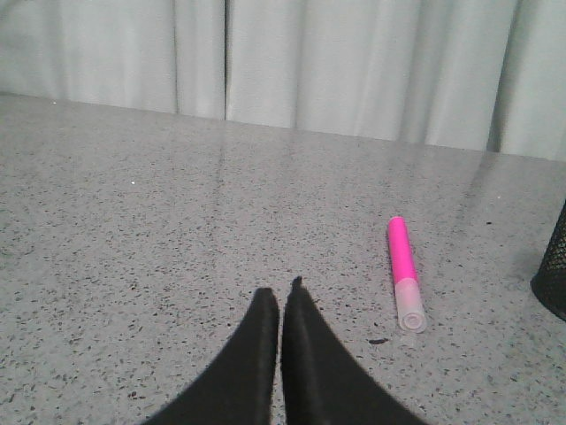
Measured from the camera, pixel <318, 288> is 28.3 cm away.
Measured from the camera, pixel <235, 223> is 35.3 cm away.
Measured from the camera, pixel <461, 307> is 28.2 cm away.
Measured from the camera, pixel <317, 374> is 7.5 cm away.
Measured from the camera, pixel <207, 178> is 43.5 cm away.
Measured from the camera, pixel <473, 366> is 23.4 cm away.
